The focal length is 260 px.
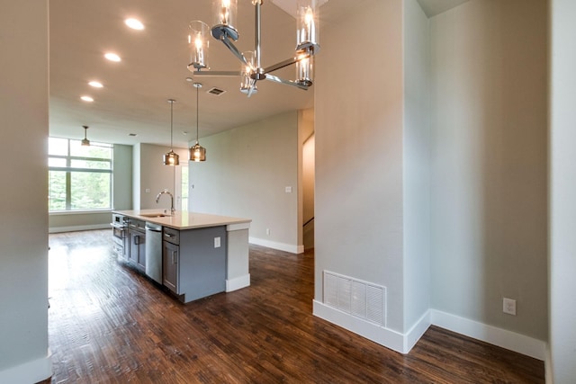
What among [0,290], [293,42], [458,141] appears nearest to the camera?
[0,290]

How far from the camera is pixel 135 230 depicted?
155 inches

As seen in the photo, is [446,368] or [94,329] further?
[94,329]

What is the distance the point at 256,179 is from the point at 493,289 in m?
4.72

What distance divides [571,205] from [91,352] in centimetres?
327

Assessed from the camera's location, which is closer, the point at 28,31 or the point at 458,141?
the point at 28,31

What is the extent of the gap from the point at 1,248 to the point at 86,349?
3.41 ft

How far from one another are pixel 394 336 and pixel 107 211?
31.1 feet

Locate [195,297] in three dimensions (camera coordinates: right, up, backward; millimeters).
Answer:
(-1062, -1212, -2982)

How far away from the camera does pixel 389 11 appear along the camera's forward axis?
204cm

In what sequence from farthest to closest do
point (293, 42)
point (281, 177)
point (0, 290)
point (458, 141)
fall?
point (281, 177)
point (293, 42)
point (458, 141)
point (0, 290)

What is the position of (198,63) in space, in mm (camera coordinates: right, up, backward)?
(-567, 814, -1640)

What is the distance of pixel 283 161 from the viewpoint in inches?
212

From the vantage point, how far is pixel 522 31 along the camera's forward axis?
1951mm

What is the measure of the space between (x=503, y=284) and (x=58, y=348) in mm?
3582

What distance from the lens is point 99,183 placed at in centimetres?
851

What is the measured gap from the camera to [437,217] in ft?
7.72

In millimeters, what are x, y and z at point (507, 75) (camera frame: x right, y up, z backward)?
(1701, 908, -2012)

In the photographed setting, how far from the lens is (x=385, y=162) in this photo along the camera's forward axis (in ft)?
6.79

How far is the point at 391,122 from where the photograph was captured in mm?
2037

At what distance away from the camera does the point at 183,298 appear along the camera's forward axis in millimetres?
2924

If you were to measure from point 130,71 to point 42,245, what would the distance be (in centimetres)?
263

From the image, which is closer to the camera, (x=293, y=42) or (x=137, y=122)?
(x=293, y=42)
